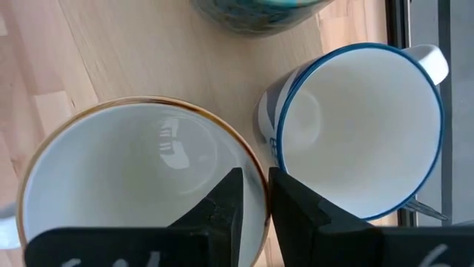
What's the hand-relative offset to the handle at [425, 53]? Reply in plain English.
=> Looks like 91 mm to the right, 53 mm up and 38 mm forward.
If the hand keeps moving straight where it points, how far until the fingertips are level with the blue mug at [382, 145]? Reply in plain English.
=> Approximately 17 mm.
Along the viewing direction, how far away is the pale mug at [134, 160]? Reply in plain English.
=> 141 mm from the camera.
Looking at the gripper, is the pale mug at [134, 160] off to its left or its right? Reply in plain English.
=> The answer is left.
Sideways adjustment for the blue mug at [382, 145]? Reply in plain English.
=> Maybe 66 mm to the right.
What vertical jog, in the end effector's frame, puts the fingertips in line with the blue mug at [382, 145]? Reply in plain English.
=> Target offset 8 mm up.
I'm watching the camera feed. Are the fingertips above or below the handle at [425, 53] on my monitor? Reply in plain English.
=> The fingertips appear below the handle at [425, 53] in the picture.
